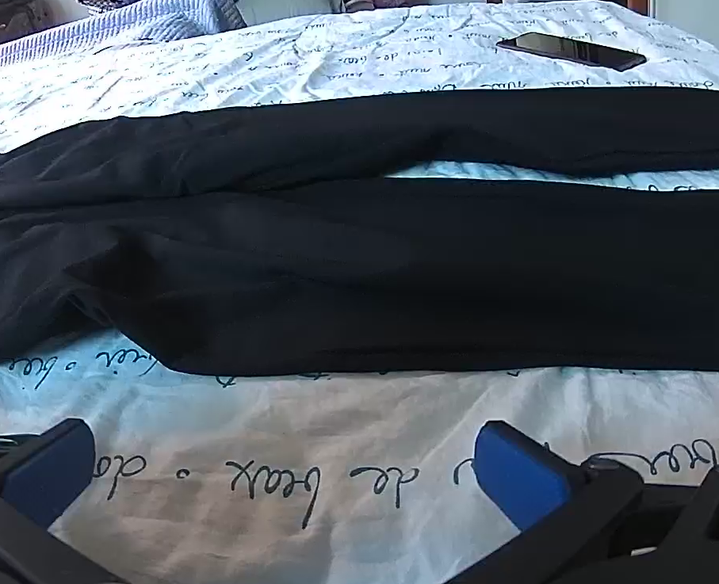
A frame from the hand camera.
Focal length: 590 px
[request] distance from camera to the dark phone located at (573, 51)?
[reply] Roughly 56.7 cm.
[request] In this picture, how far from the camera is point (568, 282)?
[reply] 22.7 cm.
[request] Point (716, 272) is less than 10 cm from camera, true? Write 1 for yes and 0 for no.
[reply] 0
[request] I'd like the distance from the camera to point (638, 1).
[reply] Estimated at 144.4 cm.
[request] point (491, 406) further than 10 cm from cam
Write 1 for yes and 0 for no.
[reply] 1
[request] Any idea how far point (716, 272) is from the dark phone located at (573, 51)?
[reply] I get 42.8 cm.
